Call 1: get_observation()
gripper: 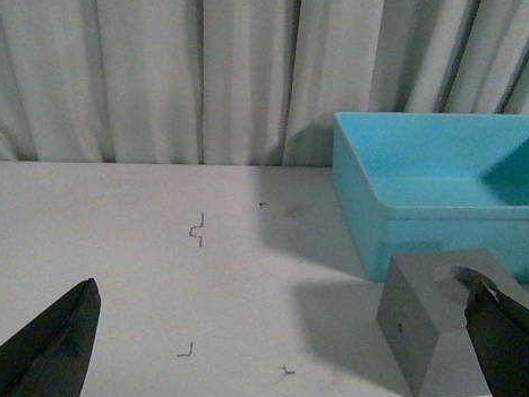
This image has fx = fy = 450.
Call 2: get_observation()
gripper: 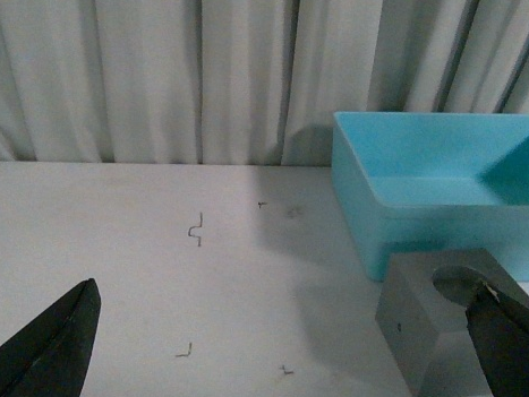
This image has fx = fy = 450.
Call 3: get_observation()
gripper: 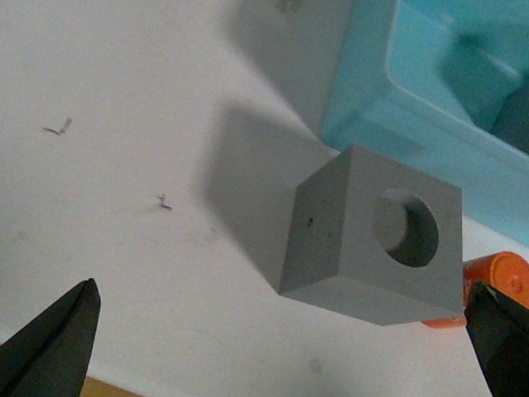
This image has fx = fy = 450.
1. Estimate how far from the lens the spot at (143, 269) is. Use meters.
0.294
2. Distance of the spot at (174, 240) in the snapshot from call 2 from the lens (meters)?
0.533
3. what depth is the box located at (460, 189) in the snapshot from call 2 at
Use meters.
0.660
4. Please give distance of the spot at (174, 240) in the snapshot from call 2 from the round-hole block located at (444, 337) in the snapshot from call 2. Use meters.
0.315
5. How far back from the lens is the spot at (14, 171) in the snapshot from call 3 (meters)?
0.282
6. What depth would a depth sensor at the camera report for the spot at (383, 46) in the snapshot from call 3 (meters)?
0.316
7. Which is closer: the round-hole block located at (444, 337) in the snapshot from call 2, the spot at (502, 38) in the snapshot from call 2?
round-hole block located at (444, 337) in the snapshot from call 2
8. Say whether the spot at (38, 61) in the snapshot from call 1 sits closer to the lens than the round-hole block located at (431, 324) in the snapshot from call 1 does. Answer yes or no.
no
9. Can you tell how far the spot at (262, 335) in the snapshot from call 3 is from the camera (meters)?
0.311
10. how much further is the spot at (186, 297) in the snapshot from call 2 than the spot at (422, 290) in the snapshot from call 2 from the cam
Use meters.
0.093
